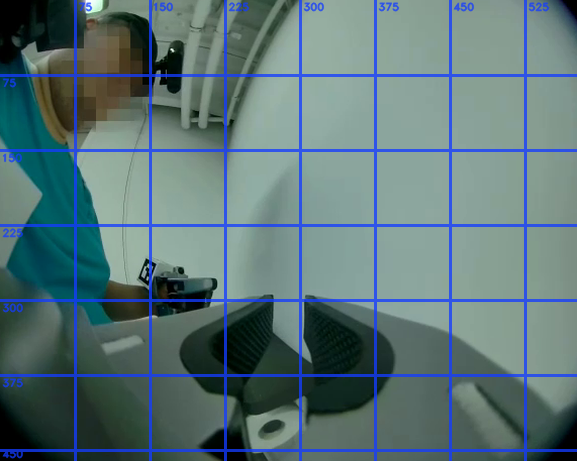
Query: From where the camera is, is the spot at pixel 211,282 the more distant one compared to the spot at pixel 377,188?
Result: yes
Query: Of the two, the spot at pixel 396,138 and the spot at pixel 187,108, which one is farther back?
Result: the spot at pixel 187,108
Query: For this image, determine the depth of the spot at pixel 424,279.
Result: 84 mm
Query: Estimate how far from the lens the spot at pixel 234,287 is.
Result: 663 mm
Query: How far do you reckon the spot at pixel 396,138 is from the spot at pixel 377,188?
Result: 48 mm
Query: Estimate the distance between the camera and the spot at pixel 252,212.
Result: 449 mm
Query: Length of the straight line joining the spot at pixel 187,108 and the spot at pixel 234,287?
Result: 1504 mm
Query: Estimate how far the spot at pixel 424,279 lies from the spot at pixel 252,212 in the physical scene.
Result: 428 mm
